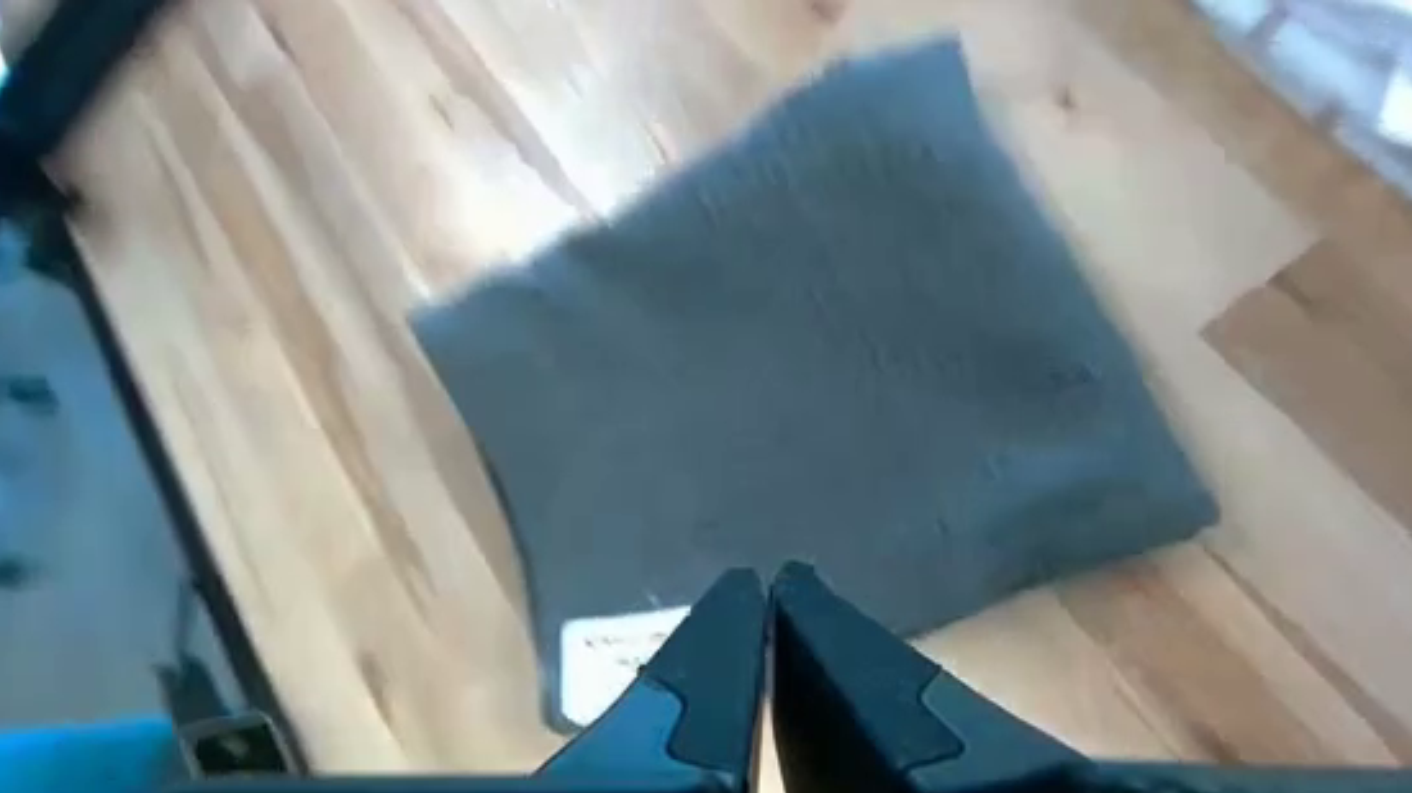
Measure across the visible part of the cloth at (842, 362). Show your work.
True size ~ 24.1 cm
Endpoints: (500, 487), (1079, 276)
Size in the image = sqrt((1079 - 500)**2 + (487 - 276)**2) = 616 px
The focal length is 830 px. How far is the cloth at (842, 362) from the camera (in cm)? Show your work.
Depth = focal length * true size / size in the image = 830 * 24.1 / 616 = 32.5 cm
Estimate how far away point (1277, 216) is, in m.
0.258
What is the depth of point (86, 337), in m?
0.505
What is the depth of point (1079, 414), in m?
0.275
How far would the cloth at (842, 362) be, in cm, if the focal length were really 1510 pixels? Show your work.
Depth = focal length * true size / size in the image = 1510 * 24.1 / 616 = 59.1 cm
